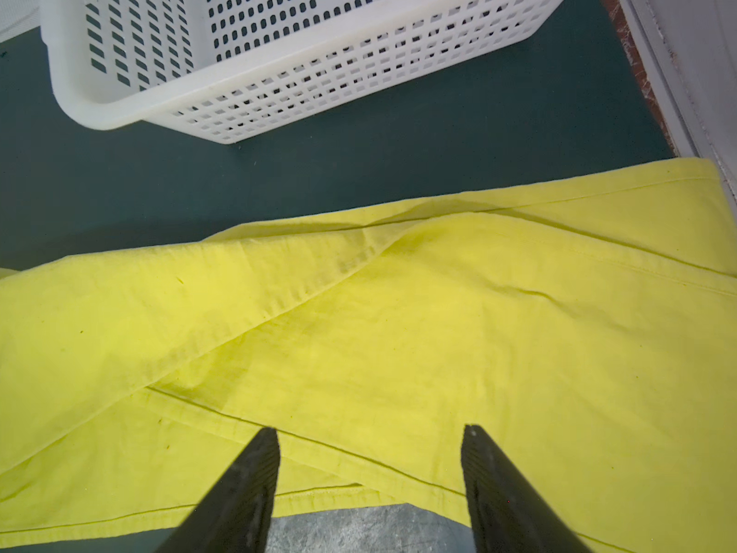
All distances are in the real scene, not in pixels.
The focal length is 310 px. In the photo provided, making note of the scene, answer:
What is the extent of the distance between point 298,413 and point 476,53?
0.293 meters

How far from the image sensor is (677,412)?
7.88 inches

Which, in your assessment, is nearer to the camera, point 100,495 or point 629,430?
point 629,430

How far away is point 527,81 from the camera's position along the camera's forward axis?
0.241m

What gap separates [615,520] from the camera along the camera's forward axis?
199 millimetres

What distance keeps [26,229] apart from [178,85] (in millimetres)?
279

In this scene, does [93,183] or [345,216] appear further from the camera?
[93,183]

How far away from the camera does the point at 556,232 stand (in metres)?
0.222

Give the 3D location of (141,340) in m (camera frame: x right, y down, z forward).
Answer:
(-0.179, 0.047, 0.239)

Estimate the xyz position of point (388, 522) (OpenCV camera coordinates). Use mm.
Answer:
(14, 161, 220)

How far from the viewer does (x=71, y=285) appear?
0.759 feet

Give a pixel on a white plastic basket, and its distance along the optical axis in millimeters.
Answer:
(296, 95), 222 millimeters

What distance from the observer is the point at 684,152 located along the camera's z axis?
0.721 ft

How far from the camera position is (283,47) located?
6.23 inches

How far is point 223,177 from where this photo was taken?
0.896ft

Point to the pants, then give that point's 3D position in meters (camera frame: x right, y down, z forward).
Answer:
(390, 335), at (0.017, 0.041, 0.233)

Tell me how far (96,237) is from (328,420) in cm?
27.0

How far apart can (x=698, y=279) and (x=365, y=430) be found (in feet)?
0.791

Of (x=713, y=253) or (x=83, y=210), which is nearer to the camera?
(x=713, y=253)
